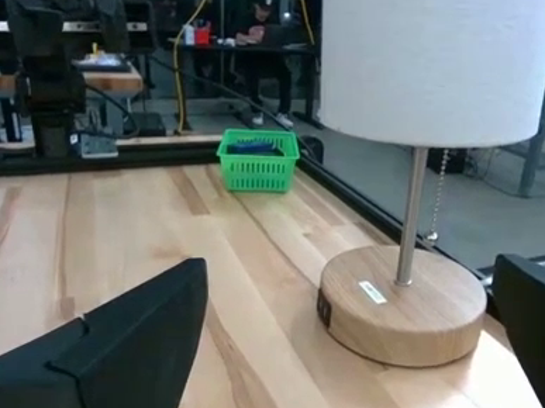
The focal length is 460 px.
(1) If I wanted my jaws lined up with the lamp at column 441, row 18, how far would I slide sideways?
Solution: Right 57 mm.
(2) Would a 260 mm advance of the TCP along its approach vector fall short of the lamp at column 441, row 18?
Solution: No.
